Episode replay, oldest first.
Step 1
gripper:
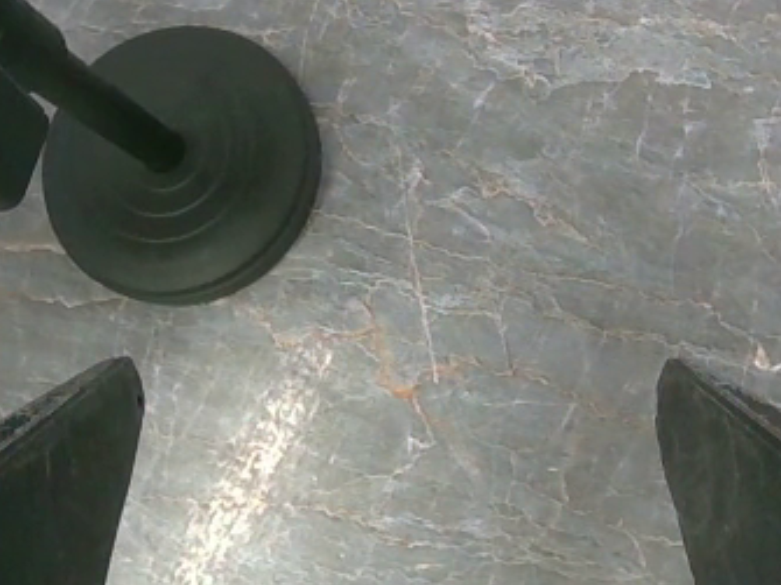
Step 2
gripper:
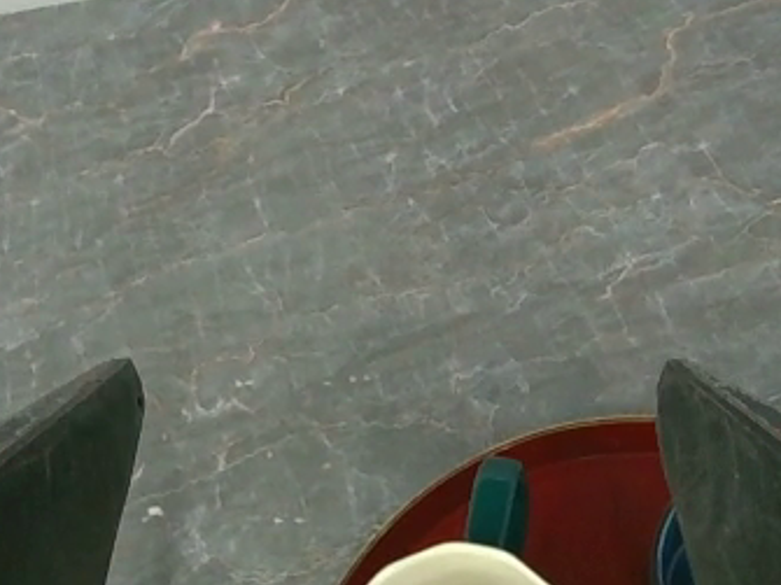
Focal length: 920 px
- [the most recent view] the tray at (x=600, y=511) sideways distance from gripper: Right by 0.088 m.
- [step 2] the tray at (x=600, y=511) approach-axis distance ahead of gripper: 0.094 m.
